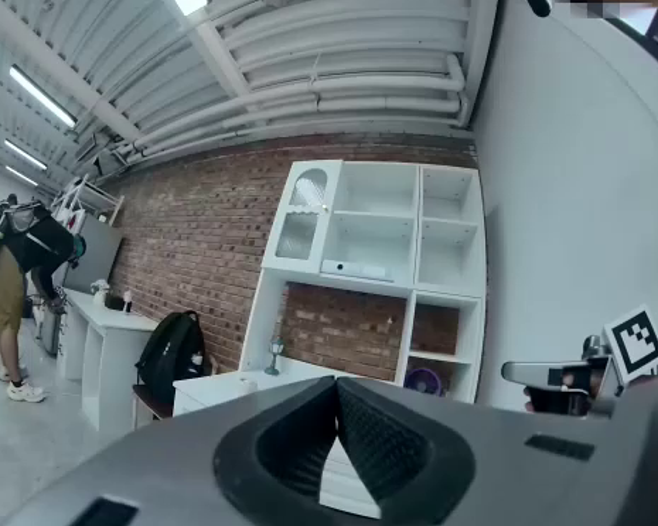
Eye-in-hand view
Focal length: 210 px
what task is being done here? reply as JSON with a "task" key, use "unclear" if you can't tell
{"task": "unclear"}
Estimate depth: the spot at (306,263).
About 976 millimetres.
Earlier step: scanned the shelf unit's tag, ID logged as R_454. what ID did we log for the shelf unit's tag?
The shelf unit's tag was logged as R_454.
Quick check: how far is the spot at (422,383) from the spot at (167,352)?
About 1360 millimetres.
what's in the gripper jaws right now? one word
Nothing
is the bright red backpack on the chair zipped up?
The backpack on the chair is black, not bright red, and I can't tell whether it's zipped.
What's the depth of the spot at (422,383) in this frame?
About 747 millimetres.
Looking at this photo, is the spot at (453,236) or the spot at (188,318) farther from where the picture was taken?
The spot at (188,318).
